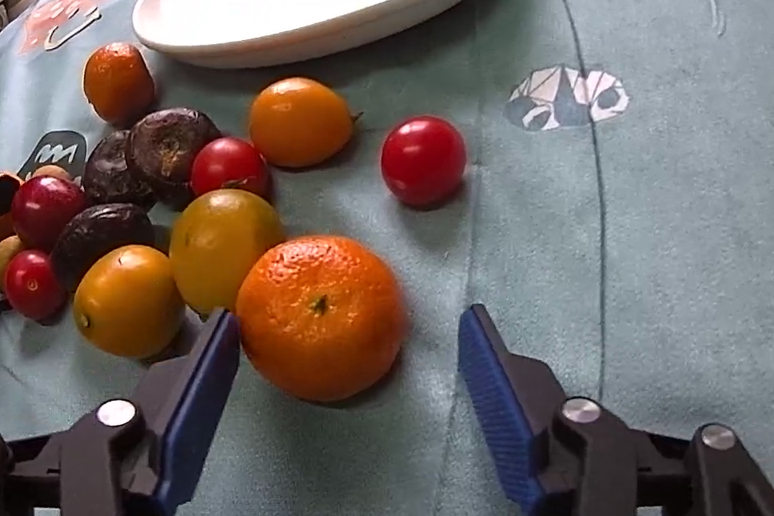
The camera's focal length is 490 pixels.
<question>In a Cartesian frame with y pointing up over the image, would subtracting the y of the lone cherry tomato @ (422, 158) from the y of the rough mandarin @ (322, 318) give a positive or negative number?</question>
<answer>Negative</answer>
<question>Trimming the image from the bottom edge upward, which of the lone cherry tomato @ (422, 158) or the rough mandarin @ (322, 318) stays visible longer?</question>
<answer>The lone cherry tomato</answer>
